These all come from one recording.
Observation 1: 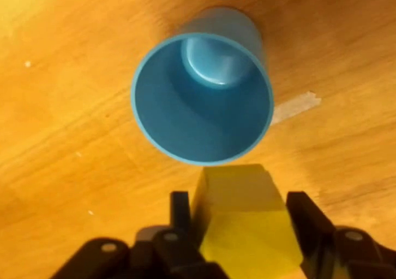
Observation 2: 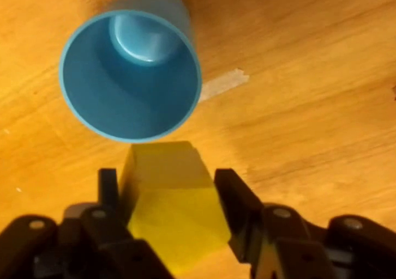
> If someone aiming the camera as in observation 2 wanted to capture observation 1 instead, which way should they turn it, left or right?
left
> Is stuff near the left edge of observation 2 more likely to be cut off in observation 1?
no
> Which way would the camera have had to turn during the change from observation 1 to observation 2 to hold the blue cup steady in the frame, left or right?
left
